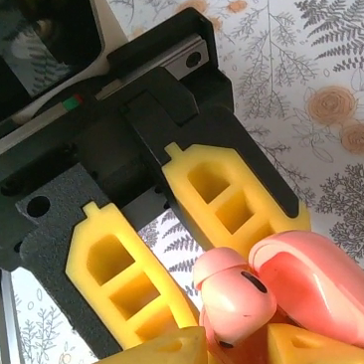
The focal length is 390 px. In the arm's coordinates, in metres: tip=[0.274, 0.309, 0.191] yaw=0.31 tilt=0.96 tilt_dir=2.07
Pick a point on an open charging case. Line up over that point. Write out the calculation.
Open charging case: at (348, 301)
Spot straight below the gripper: (237, 343)
Error right in the image ~ 0.027 m
Error up in the image ~ 0.005 m
Image right, in the arm's axes = (cos(yaw), sin(yaw)) = (cos(0.31), sin(0.31)) = (0.952, 0.305)
Image up, in the arm's axes = (-sin(yaw), cos(yaw)) = (-0.305, 0.952)
Move = error right * image right + error up * image up = 0.027 * (0.952, 0.305) + 0.005 * (-0.305, 0.952) = (0.024, 0.013) m
New position = tip + move = (0.274, 0.309) + (0.024, 0.013) = (0.298, 0.322) m
Length of the move = sqrt(0.024**2 + 0.013**2) = 0.027 m
Lined up before the move (within 0.02 m)? 0.027 >= 0.02, so no
